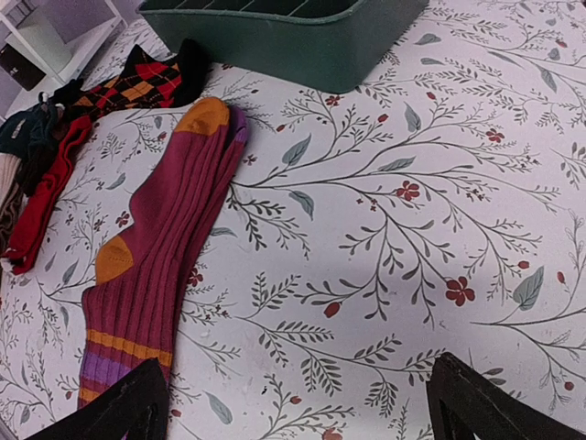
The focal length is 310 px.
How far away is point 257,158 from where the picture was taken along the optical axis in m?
0.25

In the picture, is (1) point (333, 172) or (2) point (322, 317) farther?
(1) point (333, 172)

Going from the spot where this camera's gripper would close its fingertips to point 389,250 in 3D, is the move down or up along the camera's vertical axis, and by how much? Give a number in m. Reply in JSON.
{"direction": "up", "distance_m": 0.032}

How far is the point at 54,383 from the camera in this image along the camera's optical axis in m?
0.20

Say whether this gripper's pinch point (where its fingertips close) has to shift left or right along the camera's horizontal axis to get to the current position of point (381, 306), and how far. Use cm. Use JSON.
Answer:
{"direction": "right", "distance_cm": 5.0}

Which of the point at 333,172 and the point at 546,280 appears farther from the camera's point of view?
the point at 333,172

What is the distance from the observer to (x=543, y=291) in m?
0.15

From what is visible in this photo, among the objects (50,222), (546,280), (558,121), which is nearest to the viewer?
(546,280)

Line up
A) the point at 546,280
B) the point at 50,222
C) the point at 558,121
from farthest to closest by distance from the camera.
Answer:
the point at 50,222, the point at 558,121, the point at 546,280

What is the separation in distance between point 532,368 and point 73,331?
1.166 ft

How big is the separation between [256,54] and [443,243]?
0.734 feet

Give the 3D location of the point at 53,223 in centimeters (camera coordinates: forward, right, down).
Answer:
(29.0, -28.2, 0.6)

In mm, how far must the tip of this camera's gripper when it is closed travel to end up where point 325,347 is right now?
87

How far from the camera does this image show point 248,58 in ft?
0.90

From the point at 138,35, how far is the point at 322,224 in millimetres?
504

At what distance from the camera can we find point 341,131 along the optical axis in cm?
23.7

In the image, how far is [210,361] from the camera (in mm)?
187

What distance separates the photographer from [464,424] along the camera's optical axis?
73 millimetres

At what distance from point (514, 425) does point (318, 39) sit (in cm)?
23.2

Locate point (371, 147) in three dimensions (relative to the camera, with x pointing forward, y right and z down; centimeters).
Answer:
(22.5, 5.7, -5.3)

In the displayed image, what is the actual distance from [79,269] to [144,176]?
112 millimetres

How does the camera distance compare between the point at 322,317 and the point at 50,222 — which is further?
the point at 50,222

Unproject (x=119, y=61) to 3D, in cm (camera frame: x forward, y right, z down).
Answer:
(41.4, -28.8, -25.7)

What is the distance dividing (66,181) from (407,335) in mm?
391

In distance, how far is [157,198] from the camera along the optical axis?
23.8cm

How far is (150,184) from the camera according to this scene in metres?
0.24

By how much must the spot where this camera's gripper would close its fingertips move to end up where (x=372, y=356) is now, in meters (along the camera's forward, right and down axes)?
(0.073, 0.044, 0.028)
